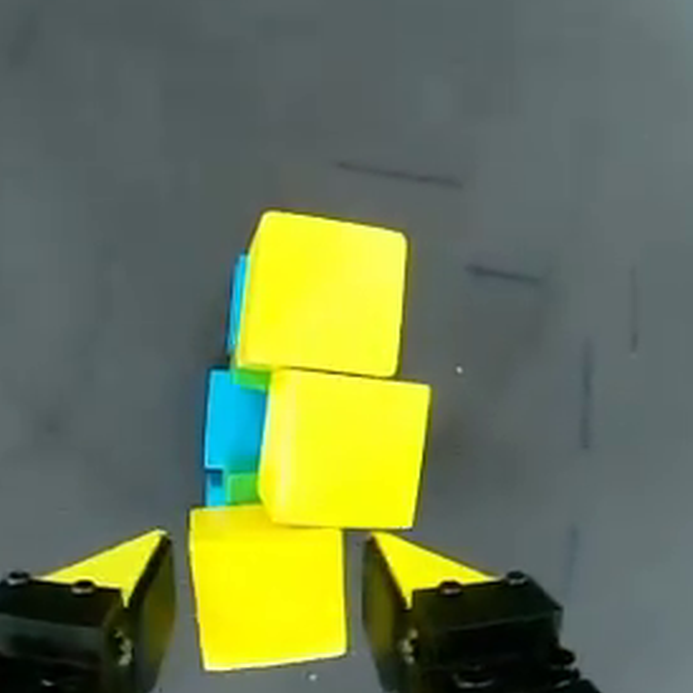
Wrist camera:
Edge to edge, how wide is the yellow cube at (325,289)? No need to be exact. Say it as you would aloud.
three centimetres
